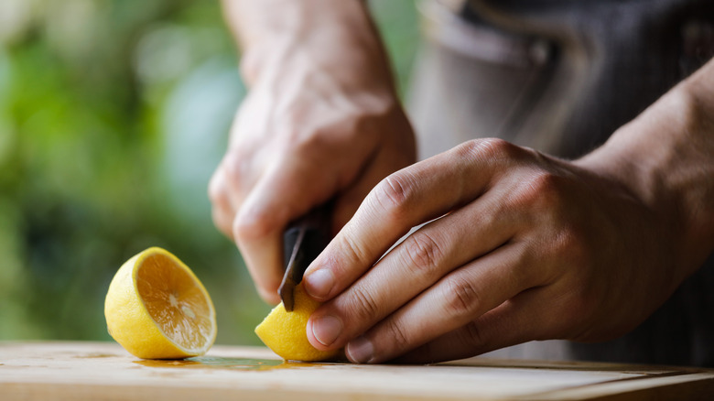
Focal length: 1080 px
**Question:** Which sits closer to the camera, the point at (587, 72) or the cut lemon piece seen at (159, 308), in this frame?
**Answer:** cut lemon piece seen at (159, 308)

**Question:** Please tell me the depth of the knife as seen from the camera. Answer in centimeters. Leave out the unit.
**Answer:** 45

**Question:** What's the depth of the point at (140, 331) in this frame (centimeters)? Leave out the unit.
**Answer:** 42

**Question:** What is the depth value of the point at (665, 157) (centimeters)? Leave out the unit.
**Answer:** 43

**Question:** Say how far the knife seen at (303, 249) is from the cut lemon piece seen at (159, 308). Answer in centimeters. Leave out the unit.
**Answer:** 6

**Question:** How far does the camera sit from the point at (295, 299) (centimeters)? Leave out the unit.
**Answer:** 41

